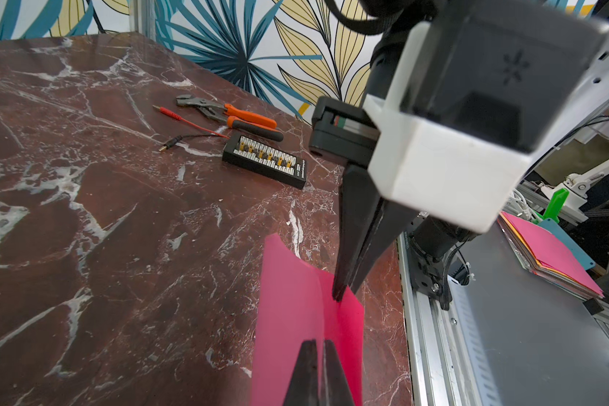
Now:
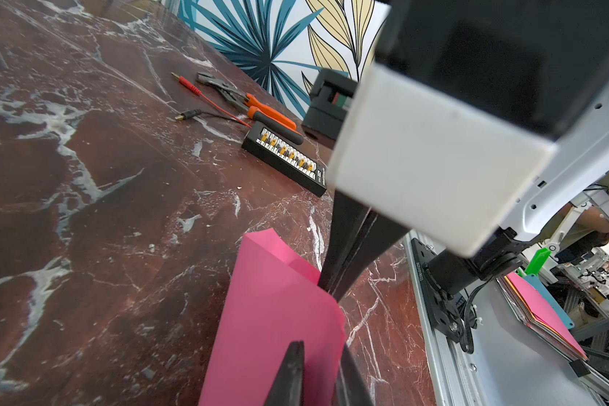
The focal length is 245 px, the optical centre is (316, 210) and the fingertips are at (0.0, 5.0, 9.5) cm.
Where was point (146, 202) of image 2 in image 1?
[141, 232]
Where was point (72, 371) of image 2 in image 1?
[102, 362]
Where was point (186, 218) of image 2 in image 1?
[174, 237]
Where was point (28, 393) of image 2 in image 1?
[77, 378]
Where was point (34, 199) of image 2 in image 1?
[59, 249]
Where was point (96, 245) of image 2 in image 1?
[107, 274]
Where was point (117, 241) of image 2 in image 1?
[122, 268]
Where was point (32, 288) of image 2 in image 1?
[68, 312]
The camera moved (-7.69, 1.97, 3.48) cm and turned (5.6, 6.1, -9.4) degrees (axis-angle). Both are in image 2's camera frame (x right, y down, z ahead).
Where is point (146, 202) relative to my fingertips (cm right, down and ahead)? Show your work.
In image 1: (141, 232)
Lens distortion: small
Corrected for the turn = (141, 232) rotated by (-5.6, -6.1, 9.4) degrees = (93, 225)
Disparity in x = 93 − 146 = -53 px
Pixels from centre = 93 − 316 = -223 px
Depth = (focal length × move right − pixels from centre × move ahead) ÷ disparity = (245 × (-7.69) − (-223) × 3.48) ÷ (-53) = (-1884.05 − (-776.04)) ÷ (-53) = -1108.01 ÷ (-53) = 20.9 cm
Right of the camera = (x − centre x) × depth ÷ focal length = (146 − 316) × 20.9 ÷ 245 = -14.5 cm
Down from the camera = (y − centre y) × depth ÷ focal length = (202 − 210) × 20.9 ÷ 245 = -0.7 cm
Offset = (right, down, depth) − fingertips = (-14.5, -0.7, 20.9) − (0.0, 5.0, 9.5) = (-14.5, -5.7, 11.4) cm
Between the fingers? no
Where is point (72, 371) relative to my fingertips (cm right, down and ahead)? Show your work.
In image 1: (102, 362)
Lens distortion: small
Corrected for the turn = (102, 362) rotated by (-5.6, -6.1, 9.4) degrees = (4, 371)
Disparity in x = 4 − 72 = -68 px
Pixels from centre = 4 − 316 = -312 px
Depth = (focal length × move right − pixels from centre × move ahead) ÷ disparity = (245 × (-7.69) − (-312) × 3.48) ÷ (-68) = (-1884.05 − (-1085.76)) ÷ (-68) = -798.29 ÷ (-68) = 11.7 cm
Right of the camera ≈ -11.7 cm
Down from the camera ≈ 7.3 cm
Offset = (right, down, depth) − fingertips = (-11.7, 7.3, 11.7) − (0.0, 5.0, 9.5) = (-11.7, 2.3, 2.2) cm
Between the fingers? no
